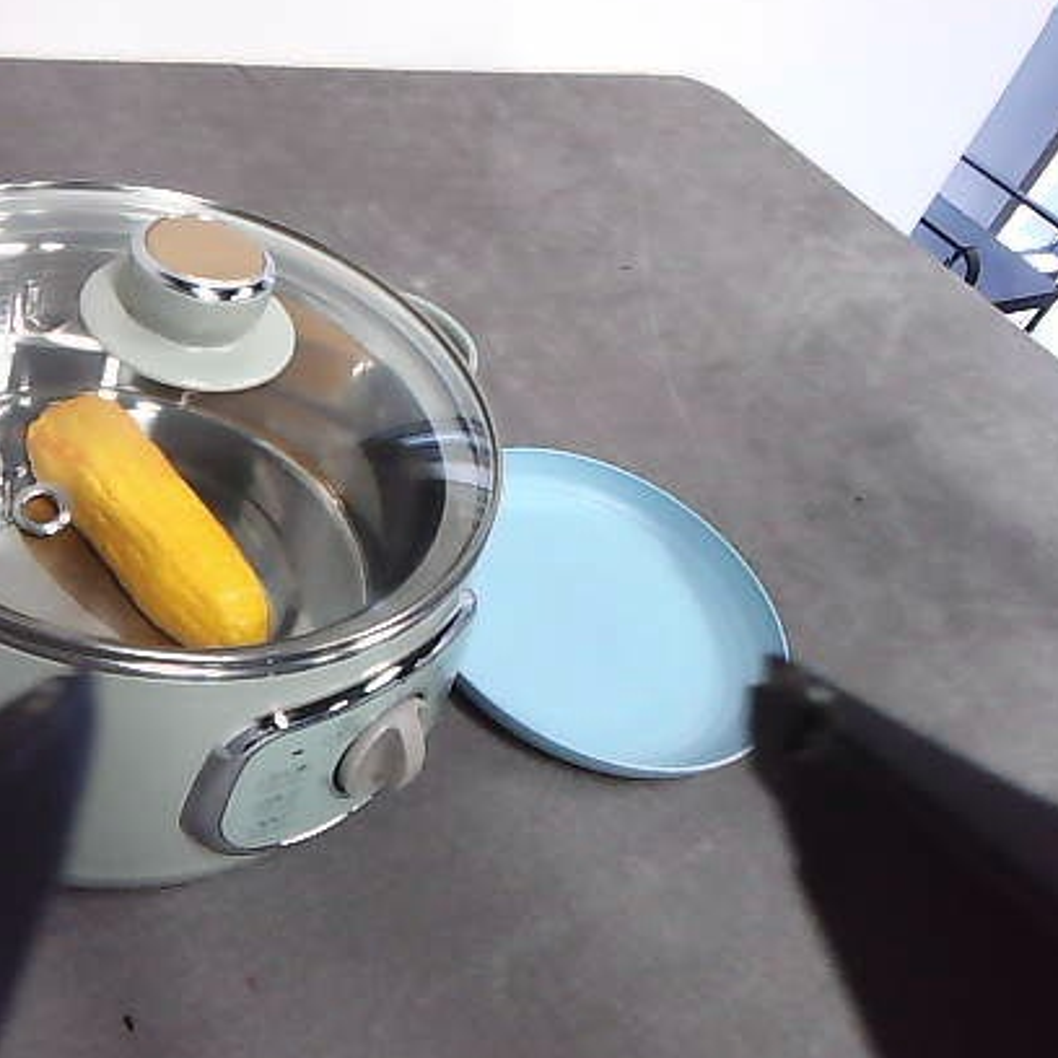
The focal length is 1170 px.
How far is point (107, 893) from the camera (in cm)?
41.1
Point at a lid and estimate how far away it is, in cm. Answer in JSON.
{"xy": [320, 413], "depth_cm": 50.2}
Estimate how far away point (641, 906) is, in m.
0.48
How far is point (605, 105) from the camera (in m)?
1.12
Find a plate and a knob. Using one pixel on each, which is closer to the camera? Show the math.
Plate: at (621, 641), depth ≈ 57.6 cm
Knob: at (385, 755), depth ≈ 38.1 cm
Depths: 38.1 < 57.6
Answer: knob
